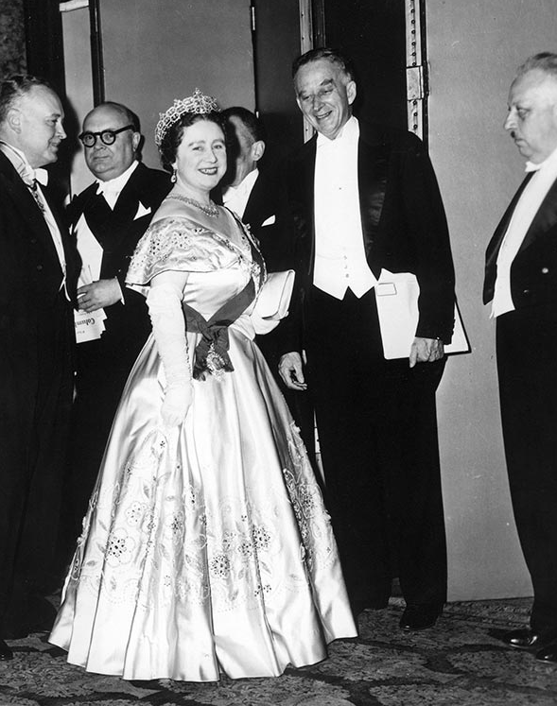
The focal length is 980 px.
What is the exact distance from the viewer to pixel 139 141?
368cm

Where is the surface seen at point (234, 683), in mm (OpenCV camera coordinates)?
(-115, 873, 2563)

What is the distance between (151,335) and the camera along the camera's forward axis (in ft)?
9.44

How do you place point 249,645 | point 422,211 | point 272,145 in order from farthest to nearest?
point 272,145 > point 422,211 > point 249,645

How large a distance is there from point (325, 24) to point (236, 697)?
2.55 meters

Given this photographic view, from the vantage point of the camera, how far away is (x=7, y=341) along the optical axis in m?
2.98

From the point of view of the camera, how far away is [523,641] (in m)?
2.81

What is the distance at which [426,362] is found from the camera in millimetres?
3171

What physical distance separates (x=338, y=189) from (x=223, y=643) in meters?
1.47

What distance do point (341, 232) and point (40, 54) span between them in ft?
7.19

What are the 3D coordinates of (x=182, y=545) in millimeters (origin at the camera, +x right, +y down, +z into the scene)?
(-258, 521, 2626)

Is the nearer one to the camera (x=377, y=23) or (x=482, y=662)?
(x=482, y=662)

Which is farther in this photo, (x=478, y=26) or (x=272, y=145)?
(x=272, y=145)

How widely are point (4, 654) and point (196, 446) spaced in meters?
0.87

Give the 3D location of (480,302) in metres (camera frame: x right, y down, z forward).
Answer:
(0.68, -0.17, 3.28)

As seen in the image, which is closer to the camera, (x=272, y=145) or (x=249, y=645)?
(x=249, y=645)

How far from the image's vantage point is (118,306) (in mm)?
3453

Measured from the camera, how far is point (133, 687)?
258 centimetres

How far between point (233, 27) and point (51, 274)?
203 centimetres

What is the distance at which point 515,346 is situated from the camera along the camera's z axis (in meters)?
2.81

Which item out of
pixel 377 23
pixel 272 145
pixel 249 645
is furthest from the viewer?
pixel 272 145

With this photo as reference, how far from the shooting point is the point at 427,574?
124 inches

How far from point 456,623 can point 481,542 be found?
0.33 m
